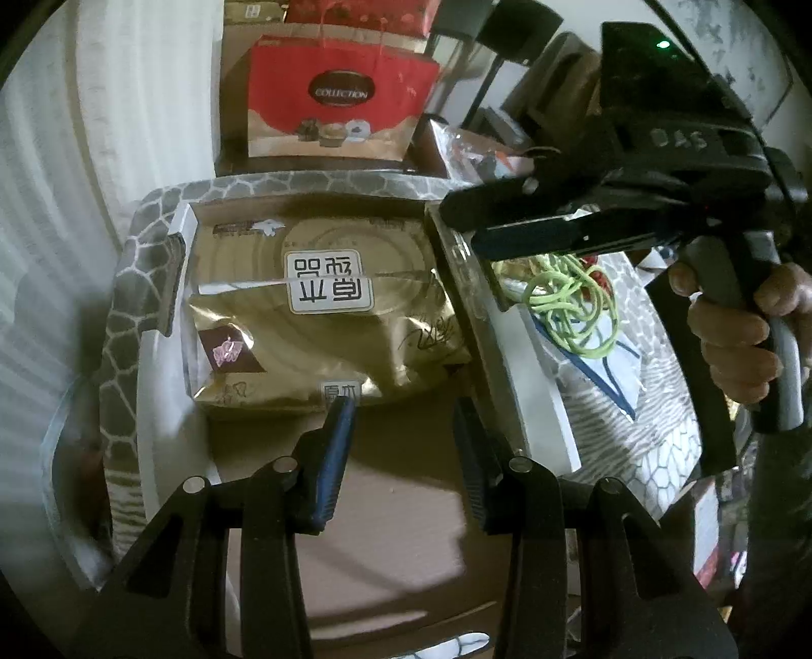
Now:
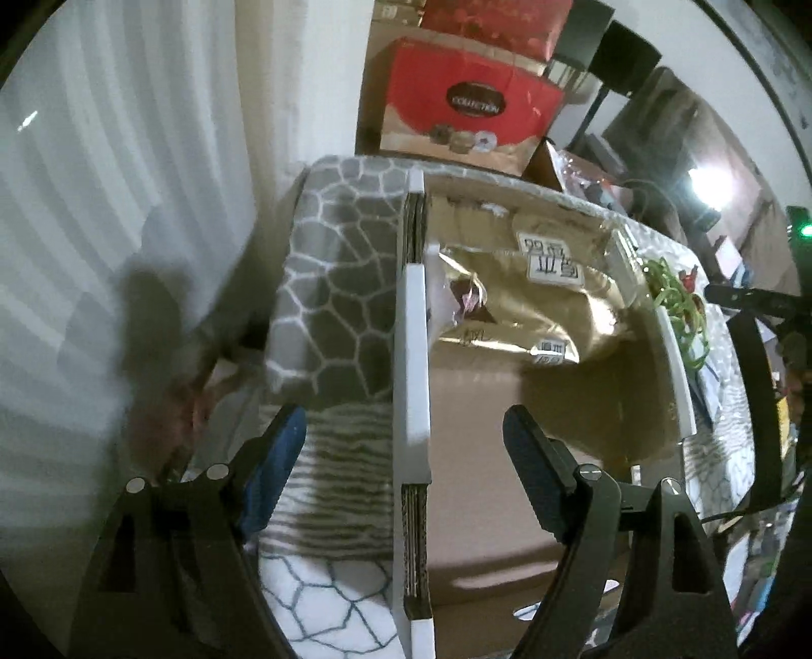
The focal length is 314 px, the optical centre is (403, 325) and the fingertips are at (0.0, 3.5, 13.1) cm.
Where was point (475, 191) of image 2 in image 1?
[255, 209]
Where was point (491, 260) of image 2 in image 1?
[246, 297]
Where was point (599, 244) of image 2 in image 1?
[424, 238]
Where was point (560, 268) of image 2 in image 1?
[331, 291]
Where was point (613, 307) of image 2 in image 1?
[429, 322]
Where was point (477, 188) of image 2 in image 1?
[259, 204]
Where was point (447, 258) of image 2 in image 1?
[196, 306]
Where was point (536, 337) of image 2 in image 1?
[318, 381]
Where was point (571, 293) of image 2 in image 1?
[358, 318]
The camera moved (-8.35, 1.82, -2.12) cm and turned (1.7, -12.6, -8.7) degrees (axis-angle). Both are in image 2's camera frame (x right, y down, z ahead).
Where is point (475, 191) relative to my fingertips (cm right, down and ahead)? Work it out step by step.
In image 1: (255, 209)
Lens distortion: too large to triangulate
Depth by eye ≈ 18.0 cm
Right of the camera ≈ 4.5 cm
Down from the camera ≈ -8.4 cm
Offset = (right, down, depth) - fingertips = (4.5, -8.4, 18.0) - (0.0, 3.5, 13.1) = (4.5, -11.9, 4.9) cm
Between the fingers? no
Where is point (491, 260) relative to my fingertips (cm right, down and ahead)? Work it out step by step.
In image 1: (246, 297)
Lens distortion: too large to triangulate
Depth by eye ≈ 15.6 cm
Right of the camera ≈ 4.5 cm
Down from the camera ≈ -3.4 cm
Offset = (right, down, depth) - fingertips = (4.5, -3.4, 15.6) - (0.0, 3.5, 13.1) = (4.5, -6.9, 2.5) cm
Between the fingers? no
